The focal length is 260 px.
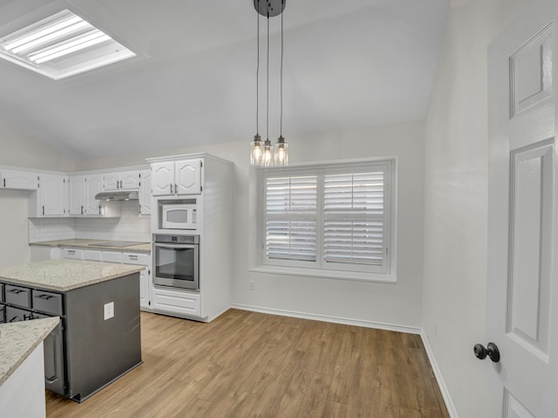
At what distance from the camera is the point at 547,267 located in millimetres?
680

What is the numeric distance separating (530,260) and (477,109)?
105 cm

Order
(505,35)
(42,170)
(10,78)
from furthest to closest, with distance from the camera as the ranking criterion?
(42,170), (10,78), (505,35)

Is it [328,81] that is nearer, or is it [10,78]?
[328,81]

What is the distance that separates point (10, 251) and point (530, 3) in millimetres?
6139

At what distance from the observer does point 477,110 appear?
1427 millimetres

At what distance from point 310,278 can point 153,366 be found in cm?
192

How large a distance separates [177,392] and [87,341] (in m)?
0.78

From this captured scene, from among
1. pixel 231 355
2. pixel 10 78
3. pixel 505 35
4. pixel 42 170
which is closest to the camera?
pixel 505 35

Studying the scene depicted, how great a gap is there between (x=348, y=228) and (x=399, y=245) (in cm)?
65

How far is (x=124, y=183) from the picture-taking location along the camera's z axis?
4.09m

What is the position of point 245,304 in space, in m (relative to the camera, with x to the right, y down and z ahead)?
(-0.47, 1.36, 3.68)

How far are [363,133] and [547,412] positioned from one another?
2911 millimetres

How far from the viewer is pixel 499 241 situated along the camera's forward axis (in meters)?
0.87

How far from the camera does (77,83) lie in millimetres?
3131

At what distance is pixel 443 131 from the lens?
82.4 inches

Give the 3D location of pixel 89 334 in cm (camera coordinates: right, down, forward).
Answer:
(-143, 95, 197)

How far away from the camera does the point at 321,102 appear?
9.53 ft

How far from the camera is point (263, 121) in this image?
10.8ft

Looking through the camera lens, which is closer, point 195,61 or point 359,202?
point 195,61

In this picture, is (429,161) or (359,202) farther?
(359,202)

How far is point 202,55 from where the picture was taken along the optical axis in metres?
2.54

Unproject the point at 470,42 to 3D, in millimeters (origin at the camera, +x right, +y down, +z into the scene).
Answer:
(1115, -971, 1516)
